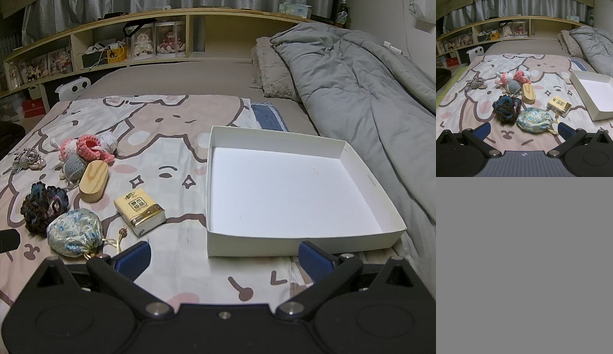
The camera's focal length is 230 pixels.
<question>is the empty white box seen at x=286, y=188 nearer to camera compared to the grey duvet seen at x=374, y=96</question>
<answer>yep</answer>
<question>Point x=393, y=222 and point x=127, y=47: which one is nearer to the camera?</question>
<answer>point x=393, y=222</answer>
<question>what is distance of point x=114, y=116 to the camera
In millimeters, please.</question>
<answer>621 mm</answer>
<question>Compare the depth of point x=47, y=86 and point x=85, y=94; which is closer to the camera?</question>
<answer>point x=85, y=94</answer>
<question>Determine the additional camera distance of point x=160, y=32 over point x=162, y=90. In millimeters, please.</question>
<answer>296 mm</answer>
